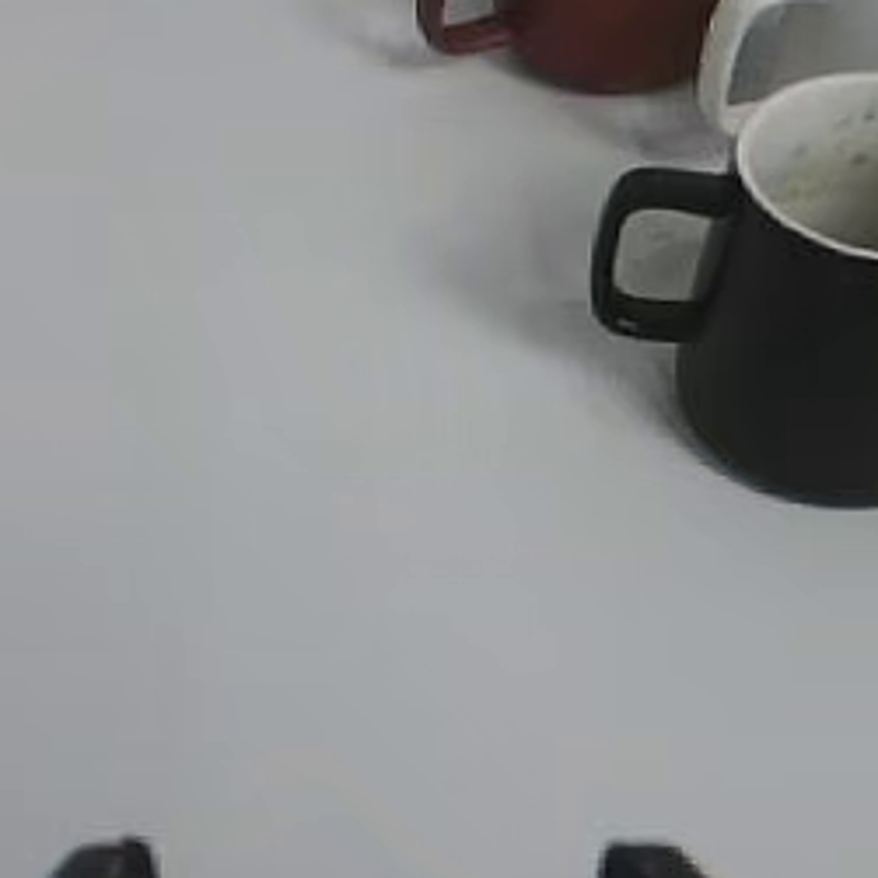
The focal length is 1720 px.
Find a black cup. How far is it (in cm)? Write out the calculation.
Pixel: (848, 330)
Endpoints: (765, 488), (856, 75)
Apparent span = √((856 − 765)² + (488 − 75)²) = 423 px
Real span ≈ 11.6 cm
Distance = focal length × real span ÷ apparent span = 1720 × 11.6 ÷ 423 = 47.2 cm
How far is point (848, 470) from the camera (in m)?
0.47
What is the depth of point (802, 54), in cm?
54.9
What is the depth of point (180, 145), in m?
0.60
